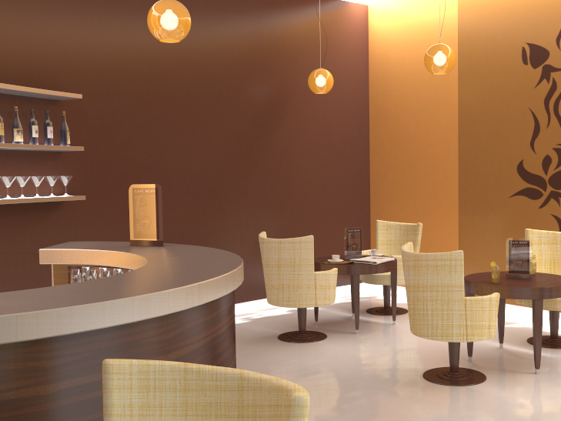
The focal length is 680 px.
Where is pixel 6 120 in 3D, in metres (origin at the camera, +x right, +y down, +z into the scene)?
(-2.18, -0.72, 5.59)

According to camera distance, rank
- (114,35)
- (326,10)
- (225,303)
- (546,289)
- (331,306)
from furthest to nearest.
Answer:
(326,10) > (331,306) > (114,35) > (546,289) > (225,303)

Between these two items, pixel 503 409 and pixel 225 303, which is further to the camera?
pixel 503 409

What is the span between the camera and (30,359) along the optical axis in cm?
247

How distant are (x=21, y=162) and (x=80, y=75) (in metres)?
1.04

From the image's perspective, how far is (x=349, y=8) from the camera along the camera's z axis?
8.85 meters

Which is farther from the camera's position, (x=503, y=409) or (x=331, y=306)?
(x=331, y=306)

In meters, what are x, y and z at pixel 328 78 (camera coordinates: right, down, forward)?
(0.54, -1.50, 7.74)

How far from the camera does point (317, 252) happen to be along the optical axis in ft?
28.4

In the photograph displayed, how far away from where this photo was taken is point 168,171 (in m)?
7.14

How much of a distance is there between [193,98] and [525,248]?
3.79 metres

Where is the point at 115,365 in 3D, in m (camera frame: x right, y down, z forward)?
(-0.49, 0.46, 2.06)

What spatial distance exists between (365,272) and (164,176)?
2290mm

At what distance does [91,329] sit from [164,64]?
494 cm

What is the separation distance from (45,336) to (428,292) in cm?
307

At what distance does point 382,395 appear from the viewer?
4.78m

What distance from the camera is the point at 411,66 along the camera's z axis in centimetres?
845

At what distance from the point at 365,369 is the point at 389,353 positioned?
0.54 meters

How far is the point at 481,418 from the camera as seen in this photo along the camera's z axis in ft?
14.0

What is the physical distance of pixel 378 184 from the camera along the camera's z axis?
9025 mm

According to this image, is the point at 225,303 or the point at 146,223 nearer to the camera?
the point at 225,303

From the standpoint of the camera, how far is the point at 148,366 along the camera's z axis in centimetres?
209

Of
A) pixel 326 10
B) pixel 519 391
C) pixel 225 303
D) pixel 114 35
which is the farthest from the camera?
pixel 326 10
